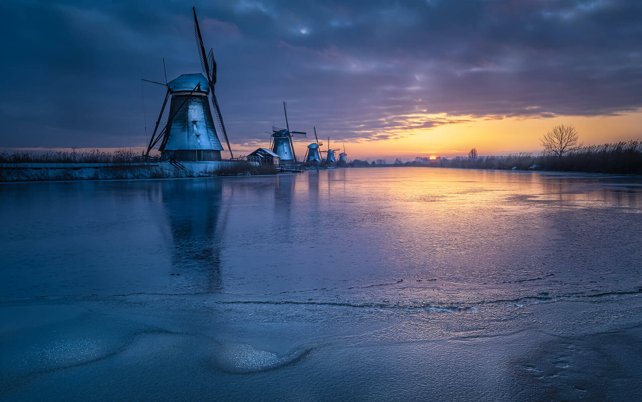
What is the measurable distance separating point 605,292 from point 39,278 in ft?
17.8

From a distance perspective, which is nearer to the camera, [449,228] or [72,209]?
[449,228]

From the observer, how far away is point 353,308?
304 cm

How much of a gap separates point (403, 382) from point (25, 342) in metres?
2.46

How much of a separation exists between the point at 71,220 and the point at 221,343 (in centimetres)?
712

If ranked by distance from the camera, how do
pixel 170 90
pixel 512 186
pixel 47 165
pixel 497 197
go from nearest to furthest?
pixel 497 197, pixel 512 186, pixel 47 165, pixel 170 90

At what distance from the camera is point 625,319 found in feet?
9.12

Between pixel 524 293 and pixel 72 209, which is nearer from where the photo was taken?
pixel 524 293

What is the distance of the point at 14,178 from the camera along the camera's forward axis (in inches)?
925

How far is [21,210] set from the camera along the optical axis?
31.6ft

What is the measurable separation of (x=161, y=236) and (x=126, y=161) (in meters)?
26.2

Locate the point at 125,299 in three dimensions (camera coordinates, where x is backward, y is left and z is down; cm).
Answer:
(-331, 170, 85)

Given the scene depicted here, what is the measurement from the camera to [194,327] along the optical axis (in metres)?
2.73

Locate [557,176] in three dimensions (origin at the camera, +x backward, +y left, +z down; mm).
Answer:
(-28734, -17824, -1879)

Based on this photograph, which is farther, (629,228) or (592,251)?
(629,228)

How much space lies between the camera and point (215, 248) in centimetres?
531

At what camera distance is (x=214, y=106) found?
37094 millimetres

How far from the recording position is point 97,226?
7129 mm

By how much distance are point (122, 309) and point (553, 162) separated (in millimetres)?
46395

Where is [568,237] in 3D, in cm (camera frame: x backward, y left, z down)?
(-575, -374, 54)

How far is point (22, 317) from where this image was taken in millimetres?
2941

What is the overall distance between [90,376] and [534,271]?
4001 mm

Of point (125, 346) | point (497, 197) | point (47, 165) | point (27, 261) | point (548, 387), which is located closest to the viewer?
point (548, 387)
